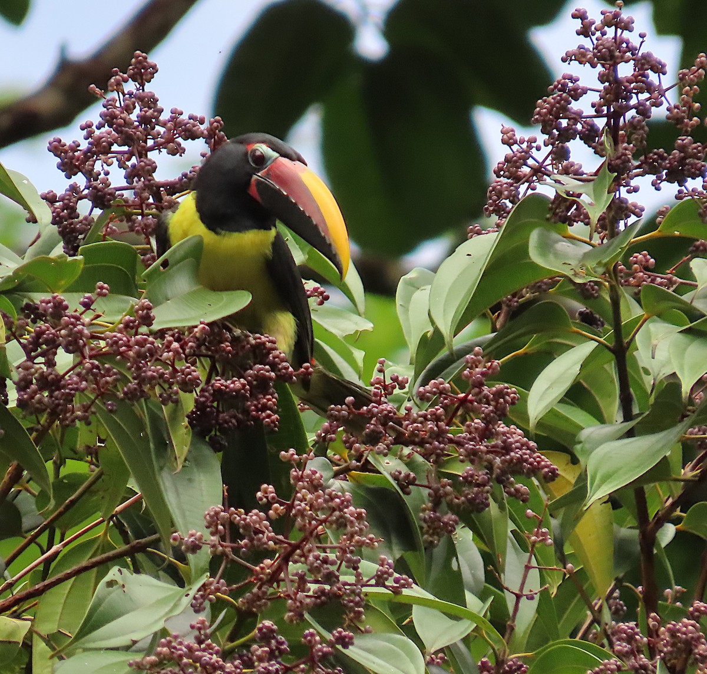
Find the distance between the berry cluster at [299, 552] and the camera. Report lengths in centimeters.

82.6

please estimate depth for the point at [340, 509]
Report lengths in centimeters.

81.6

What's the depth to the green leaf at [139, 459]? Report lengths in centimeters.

87.6

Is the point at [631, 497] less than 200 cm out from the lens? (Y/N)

Y

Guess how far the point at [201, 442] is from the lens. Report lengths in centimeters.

92.0

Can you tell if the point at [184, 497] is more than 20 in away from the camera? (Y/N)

Y

